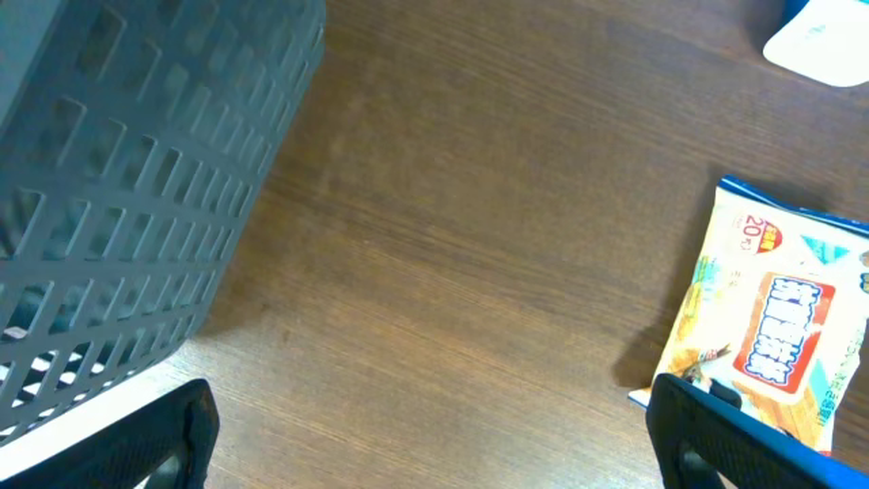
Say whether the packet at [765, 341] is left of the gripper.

no

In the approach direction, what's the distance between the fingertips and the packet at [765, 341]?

The forward offset of the packet at [765, 341] from the gripper's fingertips along the tool axis is 217 millimeters.

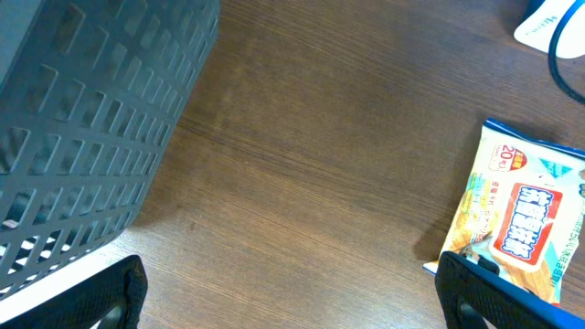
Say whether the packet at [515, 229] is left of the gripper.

no

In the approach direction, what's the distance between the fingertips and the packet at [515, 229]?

The forward offset of the packet at [515, 229] from the gripper's fingertips along the tool axis is 216 millimeters.

